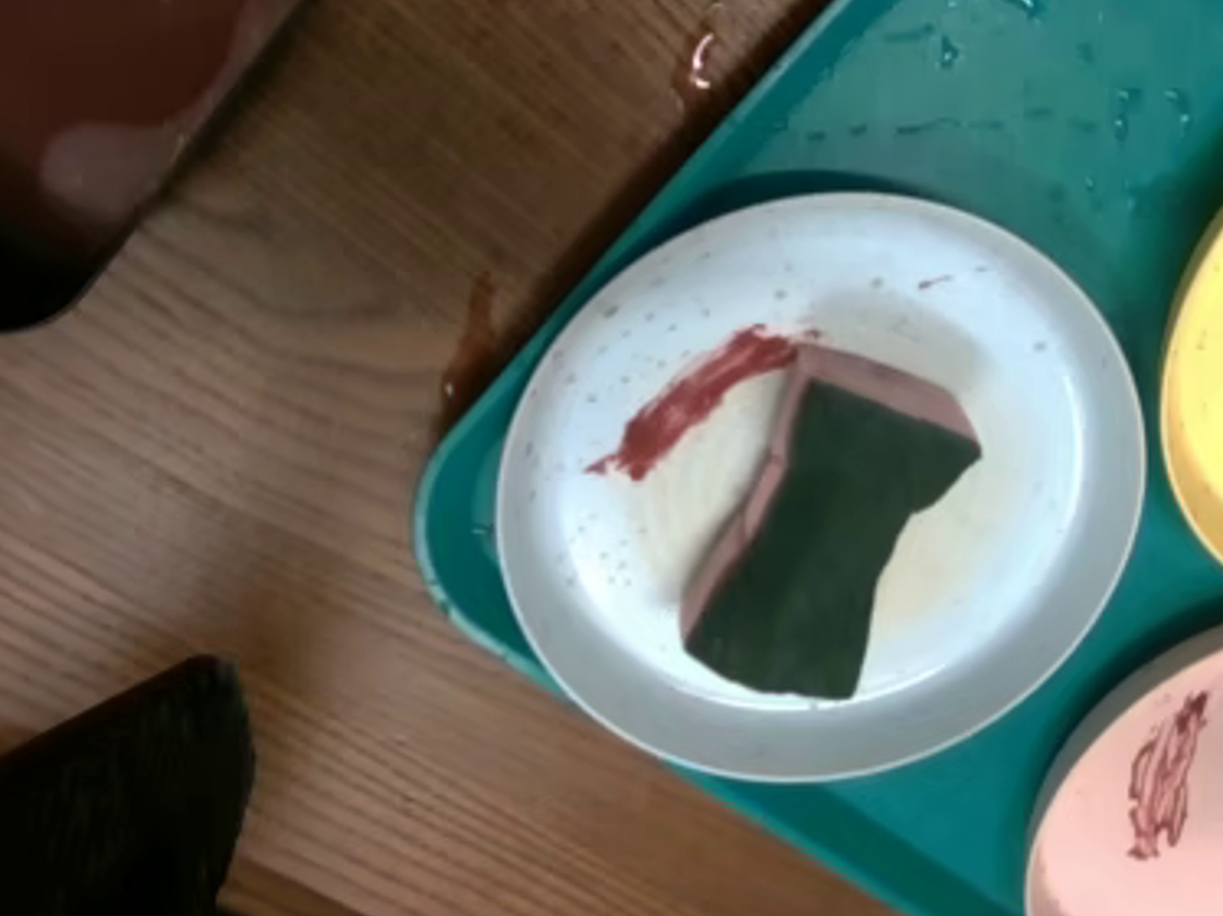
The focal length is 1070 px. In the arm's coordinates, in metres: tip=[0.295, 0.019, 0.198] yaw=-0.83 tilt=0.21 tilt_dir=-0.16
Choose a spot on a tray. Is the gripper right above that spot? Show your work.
Tray: at (1123, 8)
Spot straight below the gripper: (638, 234)
Offset right in the picture ≈ 0.133 m
Offset up in the picture ≈ 0.058 m
Picture right, in the arm's axes = (cos(yaw), sin(yaw)) = (cos(-0.83), sin(-0.83)) = (0.675, -0.738)
Picture up, in the arm's axes = (-sin(yaw), cos(yaw)) = (0.738, 0.675)
Move = offset right × picture right + offset up × picture up = 0.133 × (0.675, -0.738) + 0.058 × (0.738, 0.675) = (0.133, -0.059) m
New position = tip + move = (0.295, 0.019) + (0.133, -0.059) = (0.428, -0.040) m
Distance to move = √(0.133² + (-0.059)²) = 0.145 m
Lined up (within 0.02 m)? 0.145 ≥ 0.02, so no
